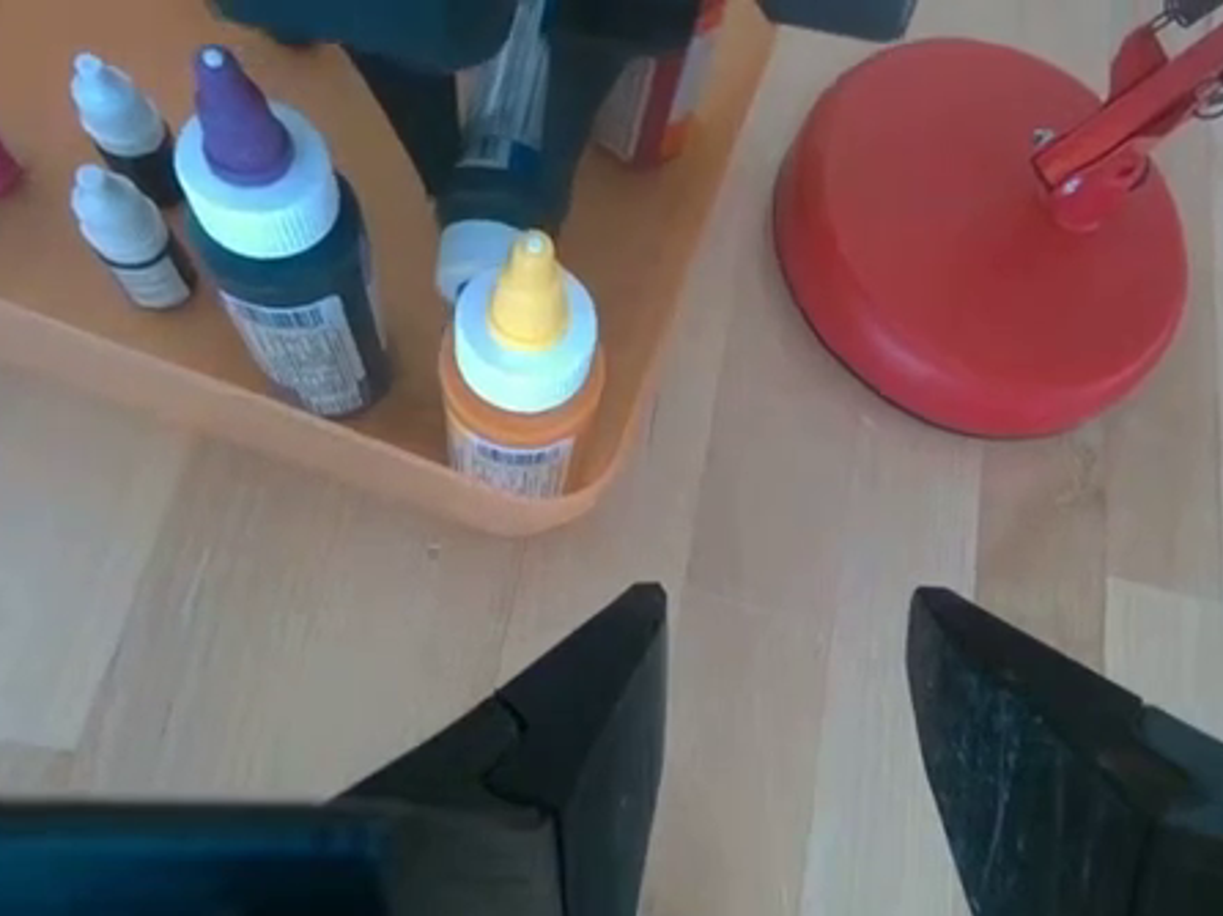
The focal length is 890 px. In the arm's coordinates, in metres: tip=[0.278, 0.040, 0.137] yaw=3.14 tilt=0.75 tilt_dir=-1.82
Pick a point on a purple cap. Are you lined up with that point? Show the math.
Purple cap: at (250, 152)
Where the gripper would land if lowered vertically: (622, 744)
Gap right in the image ≈ -0.086 m
Gap up in the image ≈ 0.094 m
Image right, in the arm's axes = (cos(yaw), sin(yaw)) = (cos(3.14), sin(3.14)) = (-1.000, 0.002)
Image up, in the arm's axes = (-sin(yaw), cos(yaw)) = (-0.002, -1.000)
Move = gap right × image right + gap up × image up = -0.086 × (-1.000, 0.002) + 0.094 × (-0.002, -1.000) = (0.086, -0.094) m
Target = tip + move = (0.278, 0.040) + (0.086, -0.094) = (0.364, -0.054) m
Length of the move = √(0.086² + (-0.094)²) = 0.127 m
Lined up (within 0.02 m)? 0.127 ≥ 0.02, so no
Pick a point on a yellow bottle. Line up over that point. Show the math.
Yellow bottle: at (519, 366)
Where the gripper would land if lowered vertically: (622, 744)
Gap right in the image ≈ -0.034 m
Gap up in the image ≈ 0.061 m
Image right, in the arm's axes = (cos(yaw), sin(yaw)) = (cos(3.14), sin(3.14)) = (-1.000, 0.002)
Image up, in the arm's axes = (-sin(yaw), cos(yaw)) = (-0.002, -1.000)
Move = gap right × image right + gap up × image up = -0.034 × (-1.000, 0.002) + 0.061 × (-0.002, -1.000) = (0.034, -0.061) m
Target = tip + move = (0.278, 0.040) + (0.034, -0.061) = (0.312, -0.021) m
Length of the move = √(0.034² + (-0.061)²) = 0.070 m
Lined up before moving (within 0.02 m)? 0.070 ≥ 0.02, so no
